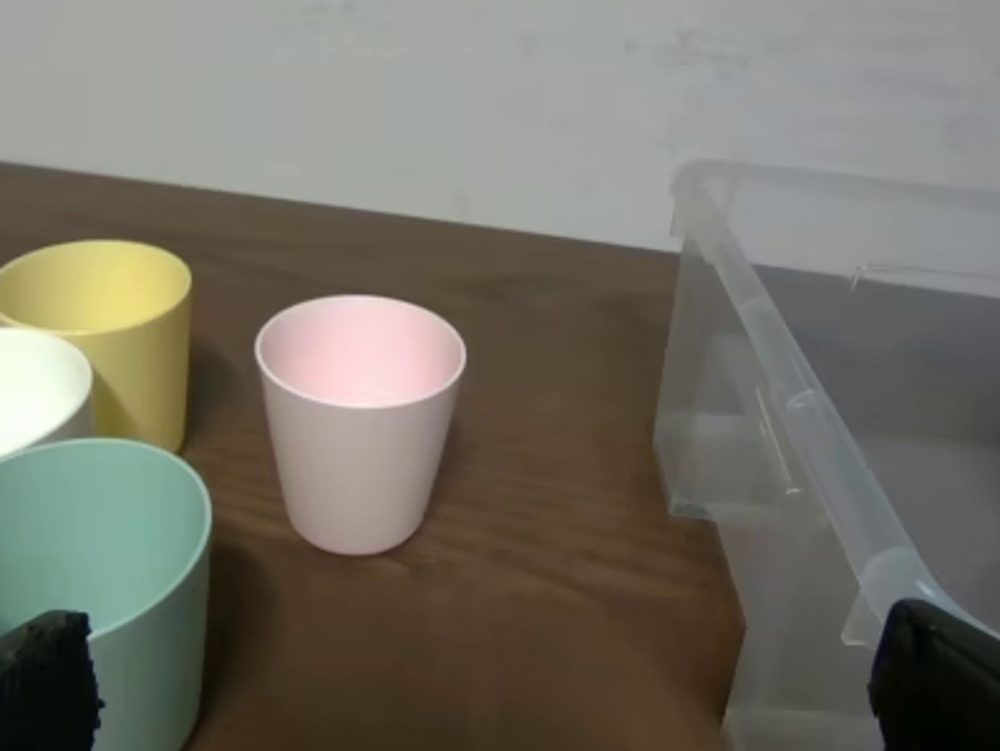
<question>Teleop here, how wide is the pink cup at (358, 356) so I can set the jaws? Use a full sentence.</question>
<answer>The pink cup at (358, 356) is roughly 6.7 centimetres across.</answer>
<question>Which one is closer to the lens, the green cup at (69, 530) or the pink cup at (358, 356), in this image? Use a full sentence.</question>
<answer>Comparing the green cup at (69, 530) with the pink cup at (358, 356), the nearer to the camera is the green cup.</answer>
